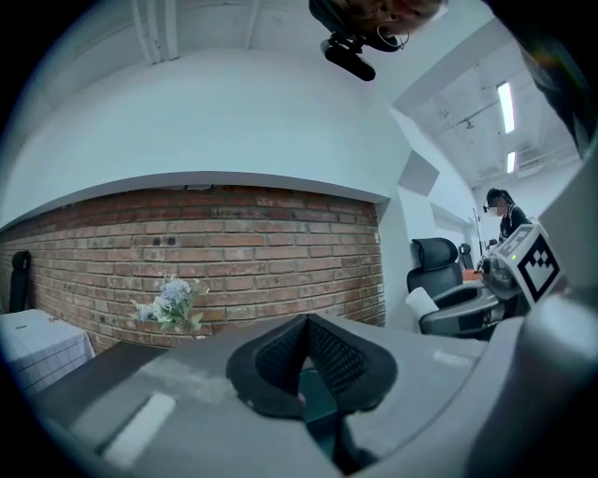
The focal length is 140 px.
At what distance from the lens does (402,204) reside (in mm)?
642

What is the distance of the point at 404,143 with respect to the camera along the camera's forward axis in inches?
22.20

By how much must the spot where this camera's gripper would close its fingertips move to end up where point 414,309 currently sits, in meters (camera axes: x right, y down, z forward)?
(0.142, 0.037, 0.038)

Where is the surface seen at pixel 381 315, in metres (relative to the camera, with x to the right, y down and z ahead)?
(0.473, 0.438, 0.721)

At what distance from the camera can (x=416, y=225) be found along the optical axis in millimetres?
658

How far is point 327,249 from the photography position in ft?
2.17

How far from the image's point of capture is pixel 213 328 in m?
0.44

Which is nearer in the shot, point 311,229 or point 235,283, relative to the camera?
point 235,283

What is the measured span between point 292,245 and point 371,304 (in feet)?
1.81

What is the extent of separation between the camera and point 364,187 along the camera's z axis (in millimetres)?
635

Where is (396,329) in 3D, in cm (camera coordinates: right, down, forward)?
(53.9, 50.0, 64.0)

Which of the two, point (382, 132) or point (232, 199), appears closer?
point (232, 199)

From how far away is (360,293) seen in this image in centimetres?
68.8

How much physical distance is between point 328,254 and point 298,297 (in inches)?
9.48

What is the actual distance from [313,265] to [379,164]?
70.6 cm

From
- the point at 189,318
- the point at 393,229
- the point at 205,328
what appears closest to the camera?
the point at 189,318

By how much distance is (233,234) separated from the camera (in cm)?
53.0

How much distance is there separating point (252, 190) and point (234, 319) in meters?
0.54

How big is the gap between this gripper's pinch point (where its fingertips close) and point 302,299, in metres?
0.51

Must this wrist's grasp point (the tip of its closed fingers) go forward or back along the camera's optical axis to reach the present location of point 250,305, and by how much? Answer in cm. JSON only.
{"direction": "forward", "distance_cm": 40.0}

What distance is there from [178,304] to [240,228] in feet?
1.15

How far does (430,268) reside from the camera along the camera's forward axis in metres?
0.50

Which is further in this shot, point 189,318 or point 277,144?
point 277,144

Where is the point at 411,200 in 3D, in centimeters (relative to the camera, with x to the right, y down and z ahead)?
(63.8, -24.3, 68.5)

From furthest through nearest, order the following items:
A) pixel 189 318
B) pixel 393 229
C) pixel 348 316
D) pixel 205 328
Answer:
pixel 393 229 → pixel 348 316 → pixel 205 328 → pixel 189 318

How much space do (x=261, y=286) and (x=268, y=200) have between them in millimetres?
368

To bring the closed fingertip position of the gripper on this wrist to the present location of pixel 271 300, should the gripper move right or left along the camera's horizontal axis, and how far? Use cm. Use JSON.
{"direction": "left", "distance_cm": 13.2}
